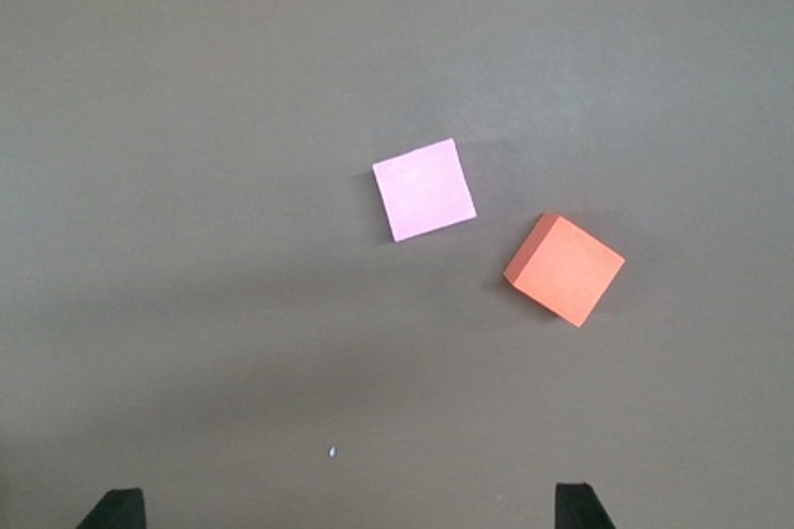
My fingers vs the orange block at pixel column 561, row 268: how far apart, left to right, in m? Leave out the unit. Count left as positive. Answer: -0.136
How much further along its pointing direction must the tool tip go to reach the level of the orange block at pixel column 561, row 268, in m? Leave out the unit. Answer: 0.349
